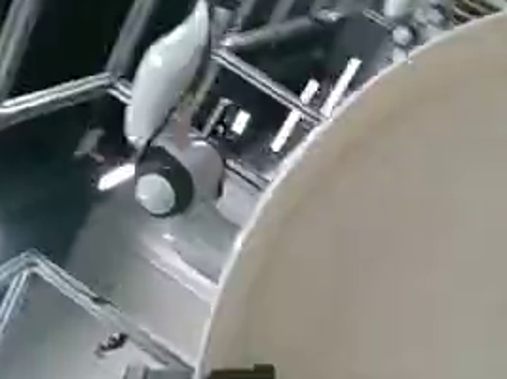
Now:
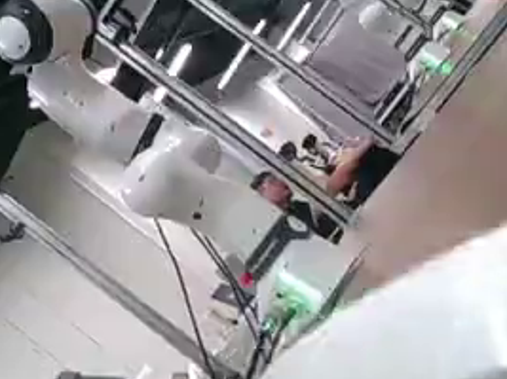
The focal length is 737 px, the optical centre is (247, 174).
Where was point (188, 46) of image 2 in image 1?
[243, 117]
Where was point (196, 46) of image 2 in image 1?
[248, 114]
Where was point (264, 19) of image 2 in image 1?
[314, 80]
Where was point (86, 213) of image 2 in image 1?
[153, 287]
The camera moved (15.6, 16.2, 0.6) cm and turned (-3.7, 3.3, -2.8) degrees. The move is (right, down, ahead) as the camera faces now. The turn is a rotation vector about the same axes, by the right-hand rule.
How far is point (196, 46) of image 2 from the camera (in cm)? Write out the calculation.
Match in image 1: (248, 114)
Lens distortion: small
With the camera's turn undone = (248, 114) rotated by (3.7, -3.3, 2.8) degrees = (209, 65)
Parallax in y = 65 − 46 = 19 px
Pixels from centre = 65 − 174 = -109 px
Depth = (focal length × move down − pixels from centre × move ahead) / parallax = (737 × 16.2 − (-109) × 0.6) / 19 = (11939.4 − (-65.4)) / 19 = 12004.8 / 19 = 631.8 cm
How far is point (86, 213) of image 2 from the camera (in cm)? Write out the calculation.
Match in image 1: (153, 287)
Lens distortion: small
With the camera's turn undone = (153, 287) rotated by (3.7, -3.3, 2.8) degrees = (106, 234)
Parallax in y = 234 − 213 = 21 px
Pixels from centre = 234 − 174 = 60 px
Depth = (focal length × move down − pixels from centre × move ahead) / parallax = (737 × 16.2 − 60 × 0.6) / 21 = (11939.4 − 36) / 21 = 11903.4 / 21 = 566.8 cm
